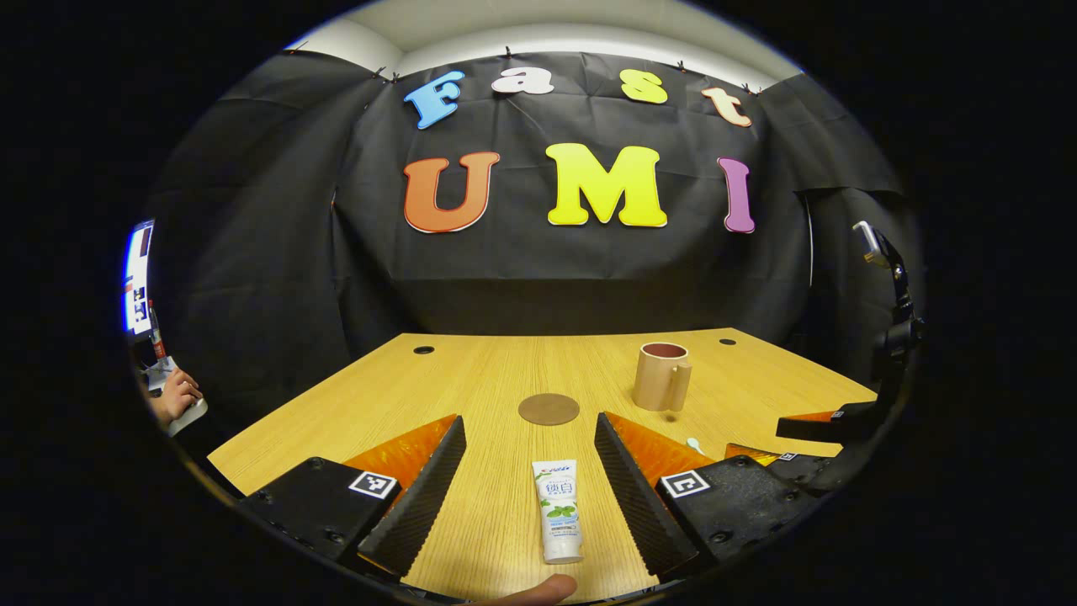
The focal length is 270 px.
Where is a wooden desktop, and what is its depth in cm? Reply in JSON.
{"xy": [496, 379], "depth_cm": 45.5}
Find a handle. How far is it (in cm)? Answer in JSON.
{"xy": [681, 387], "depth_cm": 28.6}
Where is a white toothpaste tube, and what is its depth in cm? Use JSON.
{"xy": [558, 510], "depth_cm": 16.7}
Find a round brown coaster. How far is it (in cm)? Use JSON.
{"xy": [548, 409], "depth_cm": 35.7}
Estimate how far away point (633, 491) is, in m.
0.075
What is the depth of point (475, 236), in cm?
67.4
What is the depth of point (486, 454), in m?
0.258
